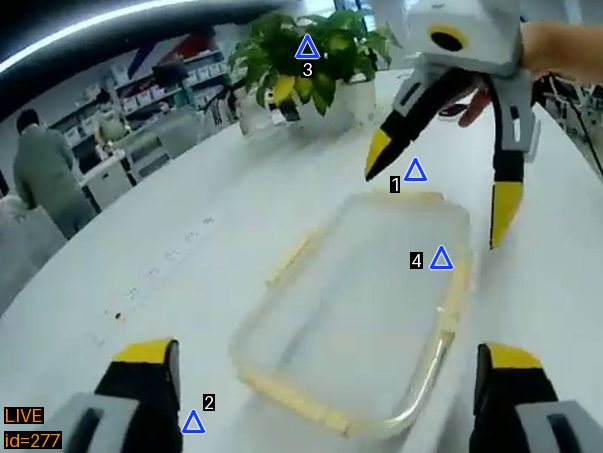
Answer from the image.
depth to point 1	15 inches
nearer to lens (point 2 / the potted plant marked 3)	point 2
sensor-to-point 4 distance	9 inches
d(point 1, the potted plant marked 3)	13 inches
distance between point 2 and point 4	10 inches
